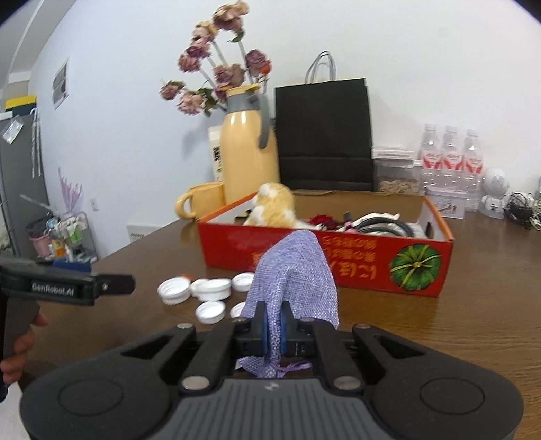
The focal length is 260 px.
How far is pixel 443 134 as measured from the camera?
0.56 m

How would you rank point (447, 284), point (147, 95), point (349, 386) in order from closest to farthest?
point (349, 386) → point (447, 284) → point (147, 95)

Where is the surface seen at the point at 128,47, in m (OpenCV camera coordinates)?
(-0.711, -0.896, 0.938)

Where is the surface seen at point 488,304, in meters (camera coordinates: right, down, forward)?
(0.258, 0.091, 0.208)

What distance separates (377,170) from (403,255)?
0.40 metres

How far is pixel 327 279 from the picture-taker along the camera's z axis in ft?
0.47

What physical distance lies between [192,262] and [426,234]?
1.229 ft

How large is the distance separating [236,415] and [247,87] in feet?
1.99

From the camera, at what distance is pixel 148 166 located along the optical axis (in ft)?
3.57

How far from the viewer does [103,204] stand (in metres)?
1.36

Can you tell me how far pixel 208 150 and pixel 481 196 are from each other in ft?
3.02

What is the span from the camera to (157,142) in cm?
102.2

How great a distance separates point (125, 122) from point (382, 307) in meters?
1.33

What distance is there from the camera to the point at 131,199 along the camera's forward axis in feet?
3.99

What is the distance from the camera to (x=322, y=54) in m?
0.65

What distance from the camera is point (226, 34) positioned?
29.21 inches

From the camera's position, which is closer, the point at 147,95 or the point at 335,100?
the point at 335,100

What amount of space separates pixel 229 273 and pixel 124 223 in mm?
1243

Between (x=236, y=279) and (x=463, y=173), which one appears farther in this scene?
(x=463, y=173)

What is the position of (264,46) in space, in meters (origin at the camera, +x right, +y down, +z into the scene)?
(-0.021, -0.575, 0.709)

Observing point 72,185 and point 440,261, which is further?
point 72,185

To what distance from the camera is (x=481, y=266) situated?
0.948ft

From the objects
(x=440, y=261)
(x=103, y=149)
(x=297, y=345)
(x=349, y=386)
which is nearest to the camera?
(x=349, y=386)
